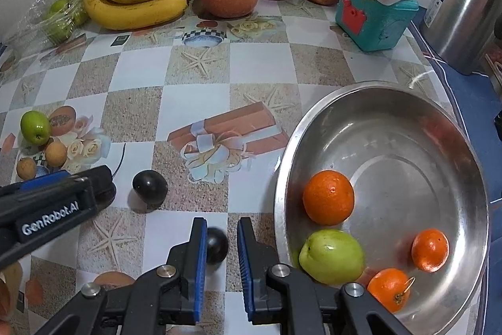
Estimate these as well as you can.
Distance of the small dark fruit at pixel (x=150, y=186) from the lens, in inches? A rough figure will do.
7 inches
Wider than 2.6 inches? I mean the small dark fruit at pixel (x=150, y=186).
no
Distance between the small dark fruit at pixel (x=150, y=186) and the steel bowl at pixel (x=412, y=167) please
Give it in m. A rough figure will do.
0.24 meters
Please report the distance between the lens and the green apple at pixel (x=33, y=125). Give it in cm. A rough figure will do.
20 centimeters
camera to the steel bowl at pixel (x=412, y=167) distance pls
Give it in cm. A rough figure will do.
18 centimeters
